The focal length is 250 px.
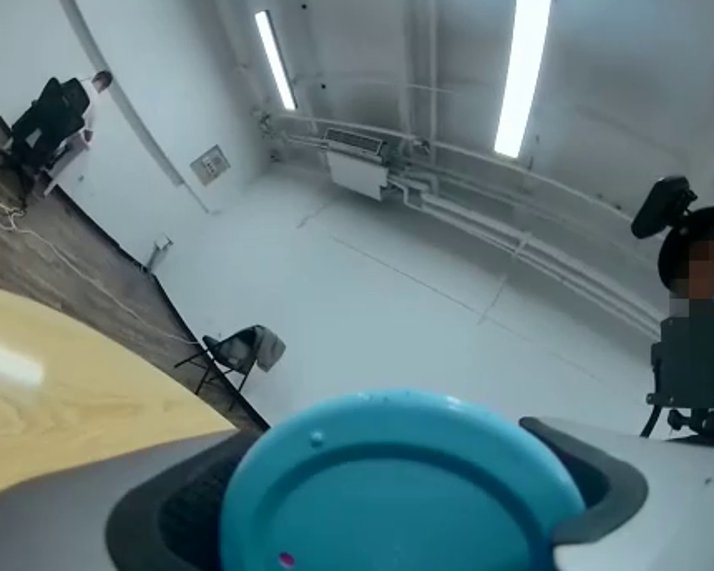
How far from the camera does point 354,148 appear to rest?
3418mm

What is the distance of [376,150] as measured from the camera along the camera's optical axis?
320.0 centimetres

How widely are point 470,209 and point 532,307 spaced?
147.6 centimetres

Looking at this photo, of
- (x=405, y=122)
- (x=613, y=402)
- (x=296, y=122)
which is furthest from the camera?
(x=296, y=122)

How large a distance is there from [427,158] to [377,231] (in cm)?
133.3

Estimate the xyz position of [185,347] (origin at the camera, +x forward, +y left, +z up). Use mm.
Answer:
(3043, 2330, -804)

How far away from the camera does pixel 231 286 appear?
3850 millimetres

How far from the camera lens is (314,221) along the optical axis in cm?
423.2

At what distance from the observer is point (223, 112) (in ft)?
13.237

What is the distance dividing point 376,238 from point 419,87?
2.129m

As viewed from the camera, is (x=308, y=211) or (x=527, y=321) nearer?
(x=527, y=321)

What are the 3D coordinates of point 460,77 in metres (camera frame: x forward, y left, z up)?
(2.315, -1.133, 2.486)

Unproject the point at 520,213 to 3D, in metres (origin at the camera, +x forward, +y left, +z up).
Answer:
(3.076, -2.315, 1.076)

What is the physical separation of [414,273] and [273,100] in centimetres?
418.6

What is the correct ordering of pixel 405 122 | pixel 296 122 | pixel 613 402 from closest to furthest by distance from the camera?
pixel 613 402 → pixel 405 122 → pixel 296 122

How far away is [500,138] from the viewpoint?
1.861 metres

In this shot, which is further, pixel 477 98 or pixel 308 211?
pixel 308 211

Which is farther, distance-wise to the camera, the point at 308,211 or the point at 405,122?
the point at 308,211

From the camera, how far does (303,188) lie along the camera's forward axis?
15.826 feet

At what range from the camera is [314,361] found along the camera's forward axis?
2.939 metres

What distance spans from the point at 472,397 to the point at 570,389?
119.4cm

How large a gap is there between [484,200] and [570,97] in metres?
1.787

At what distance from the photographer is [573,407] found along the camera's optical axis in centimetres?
197.2
